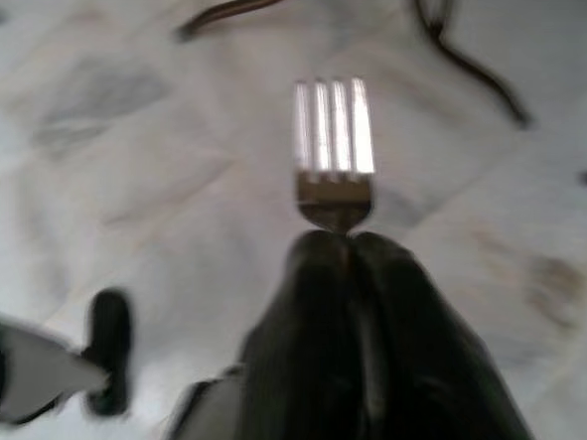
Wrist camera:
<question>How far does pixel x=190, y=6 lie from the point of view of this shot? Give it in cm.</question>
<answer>79.4 centimeters</answer>
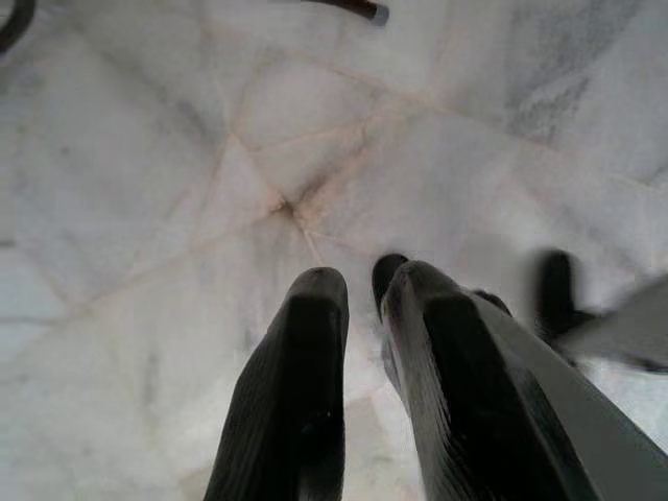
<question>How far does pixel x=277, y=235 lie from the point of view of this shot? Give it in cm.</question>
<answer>64.9 centimeters</answer>
